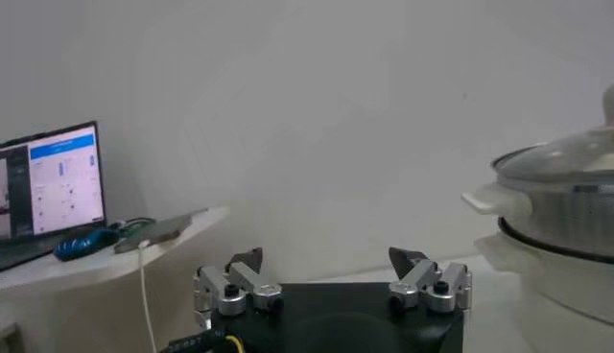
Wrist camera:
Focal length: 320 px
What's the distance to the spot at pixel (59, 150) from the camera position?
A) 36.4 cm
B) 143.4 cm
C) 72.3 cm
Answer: C
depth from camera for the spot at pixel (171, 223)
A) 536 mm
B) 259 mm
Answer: A
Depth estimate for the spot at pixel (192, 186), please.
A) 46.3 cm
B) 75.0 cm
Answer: B
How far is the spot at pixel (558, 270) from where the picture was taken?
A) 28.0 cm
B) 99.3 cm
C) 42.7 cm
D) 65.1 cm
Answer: A
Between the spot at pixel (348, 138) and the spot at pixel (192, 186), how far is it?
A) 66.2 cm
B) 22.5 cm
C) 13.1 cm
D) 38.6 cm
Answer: D
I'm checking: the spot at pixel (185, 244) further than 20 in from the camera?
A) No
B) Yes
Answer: B
